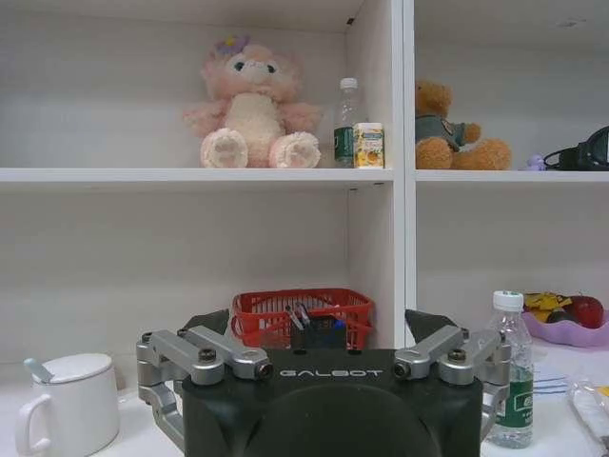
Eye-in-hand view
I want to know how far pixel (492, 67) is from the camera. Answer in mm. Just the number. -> 880
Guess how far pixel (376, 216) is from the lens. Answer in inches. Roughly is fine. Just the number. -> 26
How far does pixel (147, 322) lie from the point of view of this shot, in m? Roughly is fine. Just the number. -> 0.76
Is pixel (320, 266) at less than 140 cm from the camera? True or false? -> True.
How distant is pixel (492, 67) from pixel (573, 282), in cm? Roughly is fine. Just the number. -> 57
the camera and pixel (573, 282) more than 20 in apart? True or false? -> True.
